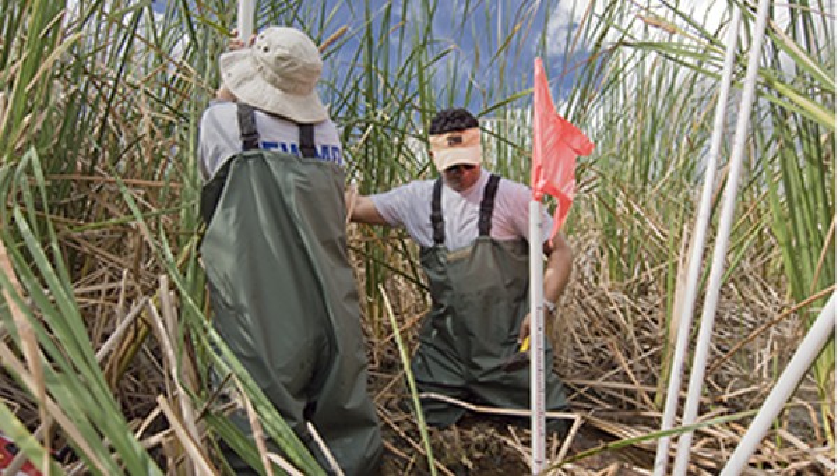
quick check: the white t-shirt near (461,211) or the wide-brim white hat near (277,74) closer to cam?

wide-brim white hat

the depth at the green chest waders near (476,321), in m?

3.04

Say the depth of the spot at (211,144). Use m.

2.36

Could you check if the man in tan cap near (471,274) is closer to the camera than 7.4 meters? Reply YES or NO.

YES

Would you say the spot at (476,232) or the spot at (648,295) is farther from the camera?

spot at (648,295)

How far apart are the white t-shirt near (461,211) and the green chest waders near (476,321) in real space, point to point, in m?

0.40

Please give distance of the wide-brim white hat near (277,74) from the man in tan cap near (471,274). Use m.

1.03

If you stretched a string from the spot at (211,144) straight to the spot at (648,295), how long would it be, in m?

2.36

